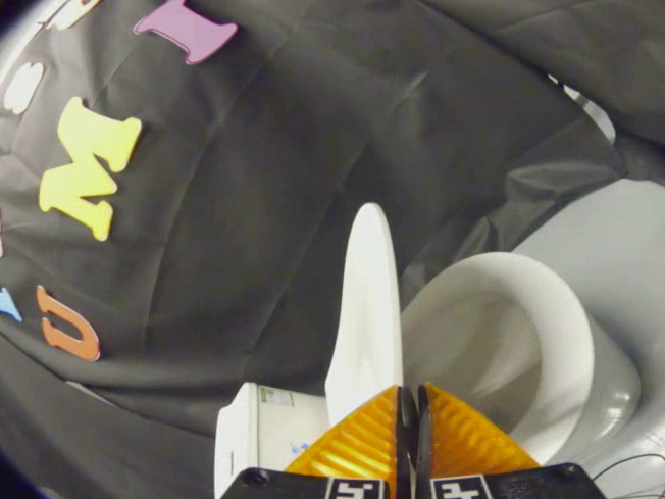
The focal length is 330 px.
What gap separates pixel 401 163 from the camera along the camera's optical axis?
0.878 m

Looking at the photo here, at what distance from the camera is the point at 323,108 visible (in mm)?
786

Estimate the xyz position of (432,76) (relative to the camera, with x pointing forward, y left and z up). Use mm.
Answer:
(710, -227, 520)

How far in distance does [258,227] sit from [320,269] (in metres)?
0.241

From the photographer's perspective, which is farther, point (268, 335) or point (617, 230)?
point (268, 335)

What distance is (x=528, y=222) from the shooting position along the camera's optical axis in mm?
850

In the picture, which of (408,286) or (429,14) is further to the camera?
(408,286)

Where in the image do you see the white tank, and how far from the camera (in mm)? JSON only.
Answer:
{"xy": [258, 431], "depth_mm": 461}

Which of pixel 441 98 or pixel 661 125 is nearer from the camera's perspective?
pixel 661 125

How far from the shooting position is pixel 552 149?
720 mm

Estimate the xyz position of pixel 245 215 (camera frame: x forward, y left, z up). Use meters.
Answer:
(0.890, 0.246, 0.105)

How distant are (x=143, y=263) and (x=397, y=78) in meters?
0.940

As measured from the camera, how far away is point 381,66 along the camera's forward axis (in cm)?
71.4

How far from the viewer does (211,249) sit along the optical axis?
0.918 metres

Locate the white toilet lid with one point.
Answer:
[366,312]

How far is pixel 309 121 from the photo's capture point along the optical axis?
798mm

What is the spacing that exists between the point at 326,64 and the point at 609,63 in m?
0.648

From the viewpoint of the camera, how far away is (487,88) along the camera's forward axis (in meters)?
0.681

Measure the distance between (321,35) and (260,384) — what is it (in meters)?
1.349
